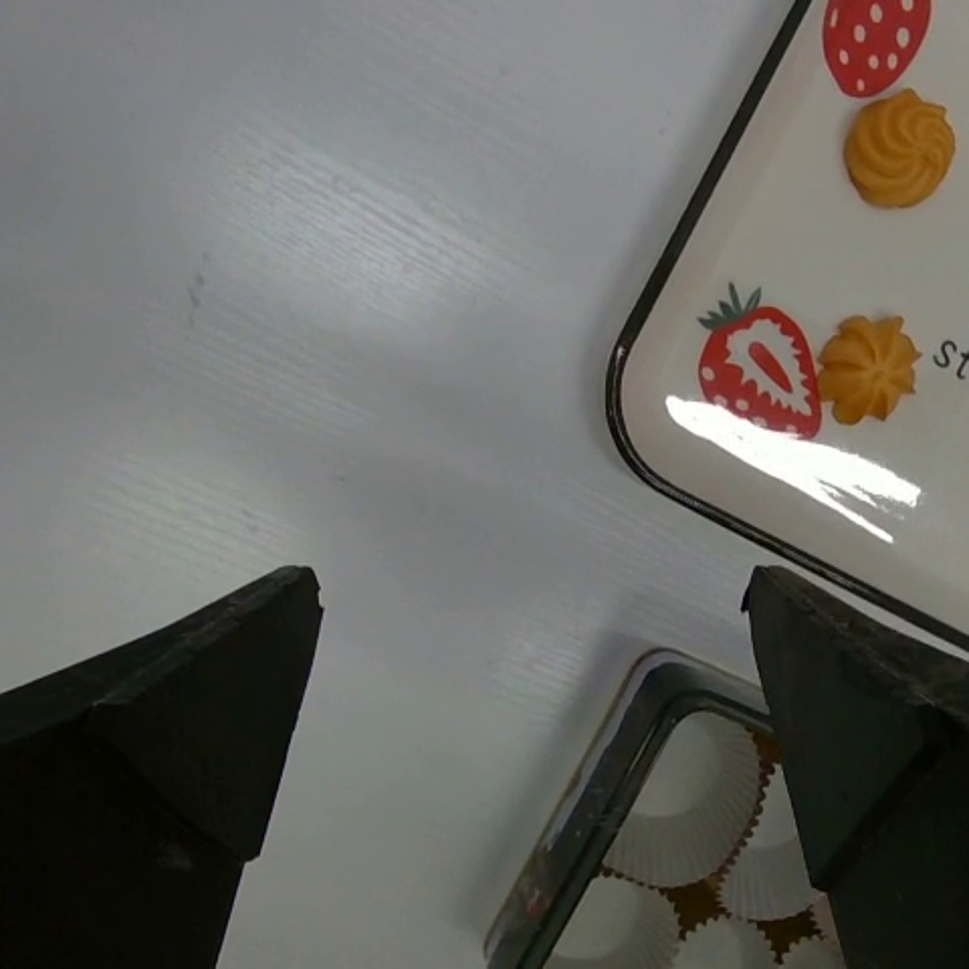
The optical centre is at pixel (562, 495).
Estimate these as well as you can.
<question>how far is the cookie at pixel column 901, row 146 from the camera along each axis (x right, y down, z forward)? give three numbers in mm.</question>
<answer>[126, -130, 292]</answer>
